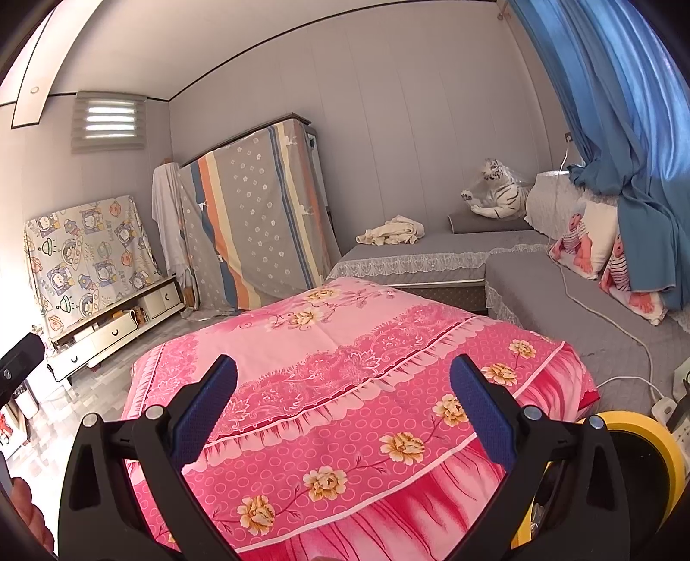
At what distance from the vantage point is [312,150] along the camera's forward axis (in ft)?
7.074

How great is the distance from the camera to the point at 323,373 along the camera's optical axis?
16.61 inches

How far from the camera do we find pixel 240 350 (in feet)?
1.763

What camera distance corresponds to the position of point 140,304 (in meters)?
2.241

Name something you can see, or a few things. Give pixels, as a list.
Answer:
- grey lace-trimmed sofa (431, 254)
- round yellow-rimmed container (646, 448)

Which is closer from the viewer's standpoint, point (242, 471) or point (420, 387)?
point (242, 471)

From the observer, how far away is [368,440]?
26.0cm

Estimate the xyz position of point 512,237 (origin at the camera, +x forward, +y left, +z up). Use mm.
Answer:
(1555, -1160, 295)

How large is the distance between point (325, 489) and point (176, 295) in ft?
10.425

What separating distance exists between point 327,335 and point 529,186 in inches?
89.25

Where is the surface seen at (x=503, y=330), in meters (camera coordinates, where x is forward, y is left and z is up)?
(0.401, -0.278, -0.087)

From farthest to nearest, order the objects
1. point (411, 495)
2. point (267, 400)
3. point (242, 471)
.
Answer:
point (267, 400), point (242, 471), point (411, 495)

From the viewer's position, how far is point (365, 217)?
2436 millimetres

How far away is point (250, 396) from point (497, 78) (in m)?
2.907

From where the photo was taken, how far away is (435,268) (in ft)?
4.792

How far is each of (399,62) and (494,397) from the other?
2797 mm

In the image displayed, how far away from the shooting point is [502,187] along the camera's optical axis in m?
1.816
